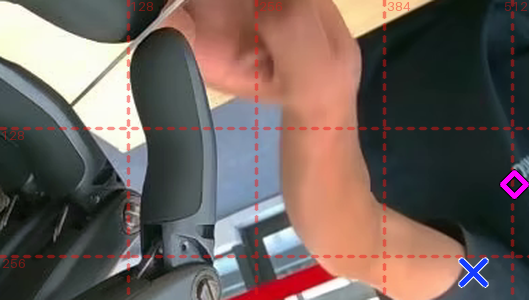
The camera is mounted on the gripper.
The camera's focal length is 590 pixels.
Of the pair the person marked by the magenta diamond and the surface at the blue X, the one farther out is the person marked by the magenta diamond.
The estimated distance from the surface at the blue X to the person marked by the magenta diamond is 13.8 centimetres.
